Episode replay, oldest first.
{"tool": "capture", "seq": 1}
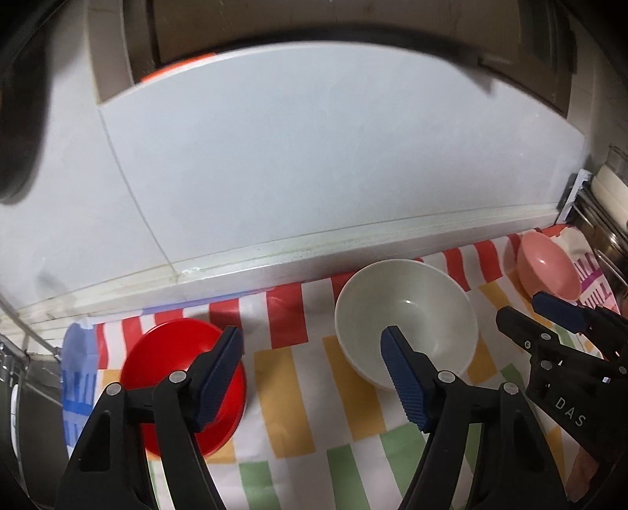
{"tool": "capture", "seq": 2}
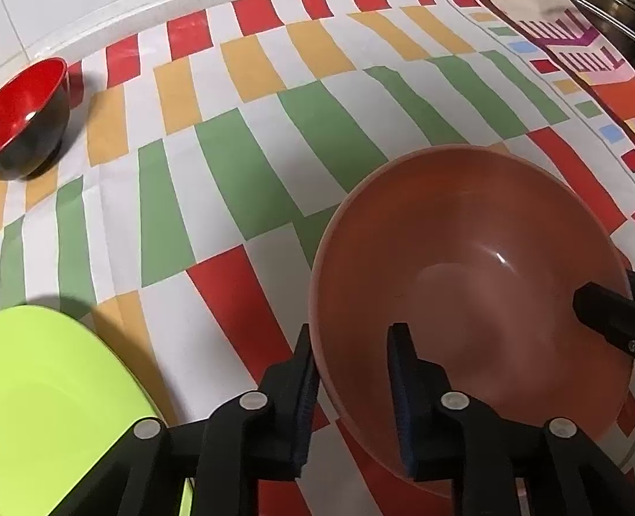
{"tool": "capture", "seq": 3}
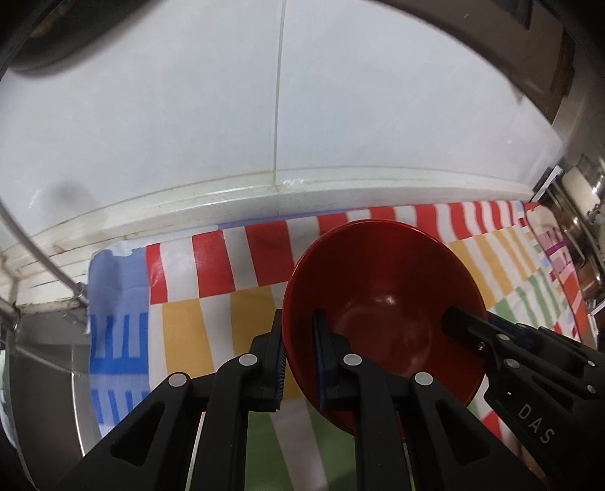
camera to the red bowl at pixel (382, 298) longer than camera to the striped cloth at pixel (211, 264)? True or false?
False.
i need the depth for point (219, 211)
21.0 centimeters.
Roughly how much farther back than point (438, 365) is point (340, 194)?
12.6 centimeters.
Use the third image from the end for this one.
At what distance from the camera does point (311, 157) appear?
17.5 centimeters.
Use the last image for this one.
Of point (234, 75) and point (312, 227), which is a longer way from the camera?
Point (312, 227).
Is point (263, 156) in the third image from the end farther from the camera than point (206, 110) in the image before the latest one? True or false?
False.
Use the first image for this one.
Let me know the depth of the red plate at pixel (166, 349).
16.7 centimeters.
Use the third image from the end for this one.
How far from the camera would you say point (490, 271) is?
24.7 centimeters.
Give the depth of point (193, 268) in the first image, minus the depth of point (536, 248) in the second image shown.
9.2 centimeters.
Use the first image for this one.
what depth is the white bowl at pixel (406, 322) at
20.7 centimeters.
